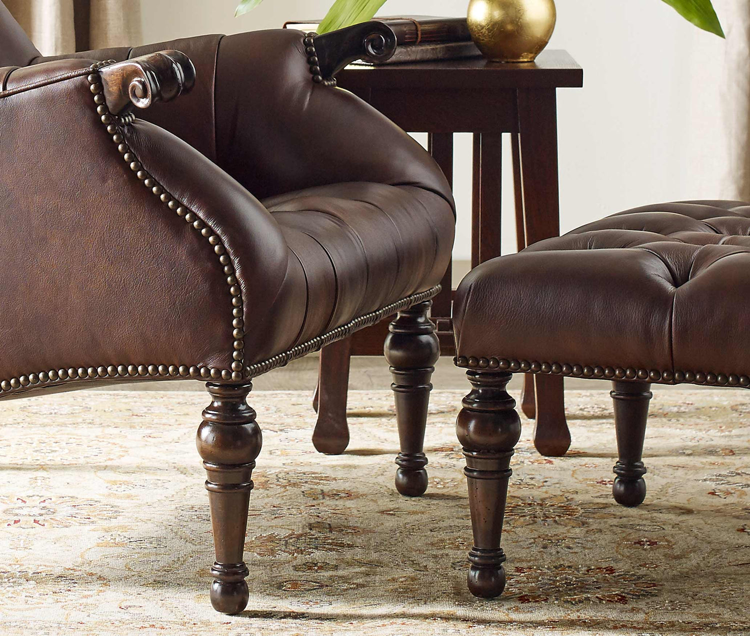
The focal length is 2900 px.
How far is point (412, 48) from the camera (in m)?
4.088
